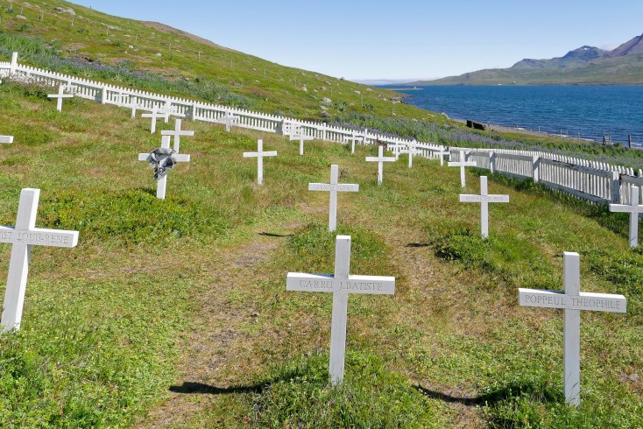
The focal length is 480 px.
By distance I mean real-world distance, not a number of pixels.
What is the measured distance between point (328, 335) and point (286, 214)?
20.1ft

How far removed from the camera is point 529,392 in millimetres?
4460

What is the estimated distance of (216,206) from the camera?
10.7m

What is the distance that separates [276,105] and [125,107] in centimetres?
2186

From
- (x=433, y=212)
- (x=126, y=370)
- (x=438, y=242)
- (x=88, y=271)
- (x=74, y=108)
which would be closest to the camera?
(x=126, y=370)

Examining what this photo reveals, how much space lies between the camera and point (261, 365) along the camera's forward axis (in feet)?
16.7

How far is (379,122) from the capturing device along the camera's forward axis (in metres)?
39.3

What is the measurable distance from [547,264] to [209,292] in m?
5.68

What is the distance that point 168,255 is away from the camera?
8.22 metres

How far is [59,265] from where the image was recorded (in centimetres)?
721

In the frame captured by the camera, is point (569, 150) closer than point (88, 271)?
No

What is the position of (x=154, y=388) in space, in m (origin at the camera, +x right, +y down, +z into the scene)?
(-1.60, 1.67, 4.60)

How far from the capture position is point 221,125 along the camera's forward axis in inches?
946

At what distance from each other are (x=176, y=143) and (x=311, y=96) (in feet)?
164

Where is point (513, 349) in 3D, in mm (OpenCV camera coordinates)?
(2287, 1609, 5689)

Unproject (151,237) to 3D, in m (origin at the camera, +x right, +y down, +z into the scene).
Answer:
(-3.04, 0.41, 8.55)

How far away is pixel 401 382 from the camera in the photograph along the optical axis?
4615mm

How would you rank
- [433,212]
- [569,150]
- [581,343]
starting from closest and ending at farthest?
[581,343] < [433,212] < [569,150]

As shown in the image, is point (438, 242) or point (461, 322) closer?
point (461, 322)

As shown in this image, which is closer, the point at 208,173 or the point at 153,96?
the point at 208,173

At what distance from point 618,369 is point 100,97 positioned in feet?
83.7

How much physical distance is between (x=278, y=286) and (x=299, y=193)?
6378mm

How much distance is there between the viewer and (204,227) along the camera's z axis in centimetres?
937
